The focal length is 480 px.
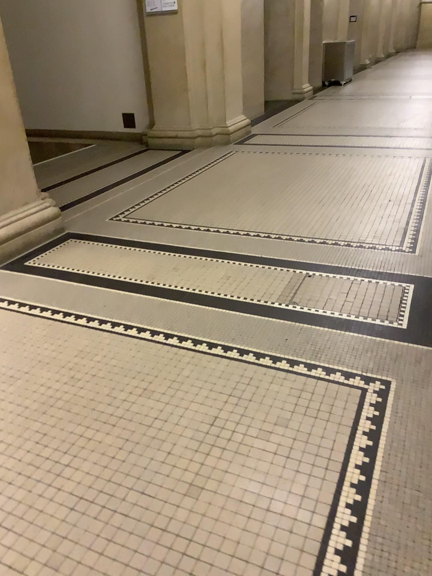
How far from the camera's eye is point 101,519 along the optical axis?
1.46m

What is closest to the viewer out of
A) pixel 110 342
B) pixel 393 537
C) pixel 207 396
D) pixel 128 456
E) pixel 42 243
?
pixel 393 537

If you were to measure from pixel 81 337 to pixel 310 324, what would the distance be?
1142 mm

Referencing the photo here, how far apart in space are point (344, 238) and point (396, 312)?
1057mm

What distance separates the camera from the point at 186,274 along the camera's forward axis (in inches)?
116

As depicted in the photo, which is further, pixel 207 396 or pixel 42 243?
pixel 42 243

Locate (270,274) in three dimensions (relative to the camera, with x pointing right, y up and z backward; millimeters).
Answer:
(332, 44, -2891)

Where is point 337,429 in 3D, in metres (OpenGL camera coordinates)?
(0.44, -0.54, -1.73)

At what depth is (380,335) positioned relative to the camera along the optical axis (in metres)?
2.26

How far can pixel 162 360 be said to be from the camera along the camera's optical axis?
2.18 metres

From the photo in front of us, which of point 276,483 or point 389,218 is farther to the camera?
point 389,218

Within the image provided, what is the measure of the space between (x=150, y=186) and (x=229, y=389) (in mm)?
3164

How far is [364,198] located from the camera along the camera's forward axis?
4.11 m

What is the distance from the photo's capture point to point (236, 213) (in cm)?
396

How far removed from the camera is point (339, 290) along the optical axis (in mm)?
2645

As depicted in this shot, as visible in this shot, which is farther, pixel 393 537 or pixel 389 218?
pixel 389 218

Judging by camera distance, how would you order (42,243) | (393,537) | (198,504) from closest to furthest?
(393,537) < (198,504) < (42,243)

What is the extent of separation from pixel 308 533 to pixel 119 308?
1.58 meters

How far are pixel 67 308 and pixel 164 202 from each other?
189 cm

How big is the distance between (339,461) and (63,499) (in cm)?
91

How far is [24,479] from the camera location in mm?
1610

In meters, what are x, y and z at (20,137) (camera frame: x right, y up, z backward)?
(-1.37, 1.02, -3.37)

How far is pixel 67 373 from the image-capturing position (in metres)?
2.13
